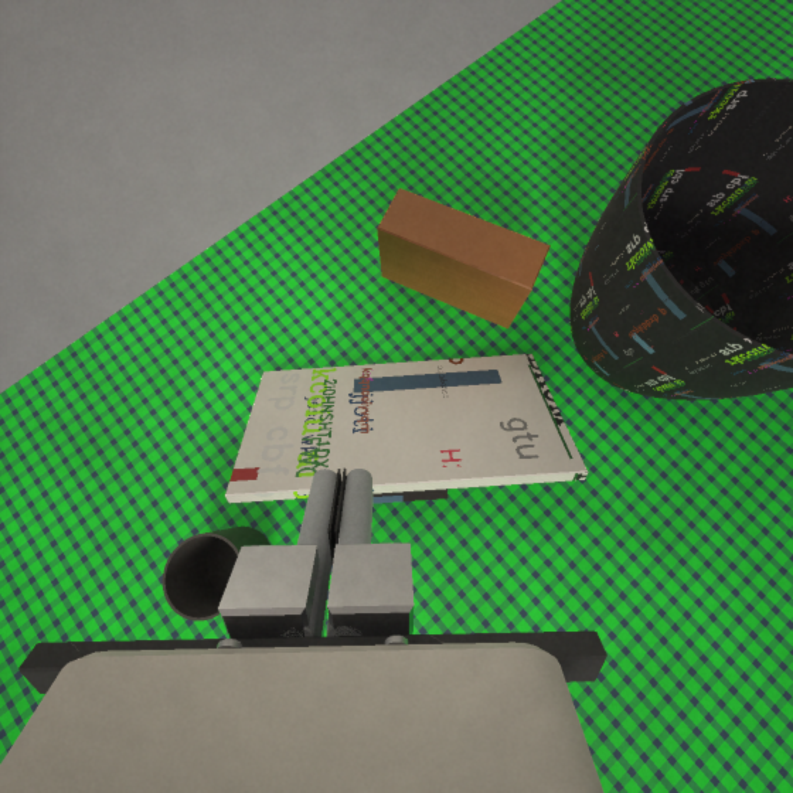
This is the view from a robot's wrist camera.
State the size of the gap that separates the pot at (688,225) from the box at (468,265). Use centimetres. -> 1.8
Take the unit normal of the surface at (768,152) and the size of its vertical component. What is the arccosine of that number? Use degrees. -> 87
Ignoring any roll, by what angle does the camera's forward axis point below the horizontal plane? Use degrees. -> 76
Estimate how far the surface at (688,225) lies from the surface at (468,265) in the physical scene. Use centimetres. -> 14.3
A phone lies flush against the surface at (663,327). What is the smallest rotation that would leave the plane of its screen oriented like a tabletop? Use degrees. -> 88
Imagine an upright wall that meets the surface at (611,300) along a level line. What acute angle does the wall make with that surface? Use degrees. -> 4
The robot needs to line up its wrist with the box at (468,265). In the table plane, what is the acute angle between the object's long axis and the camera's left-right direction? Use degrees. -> 25
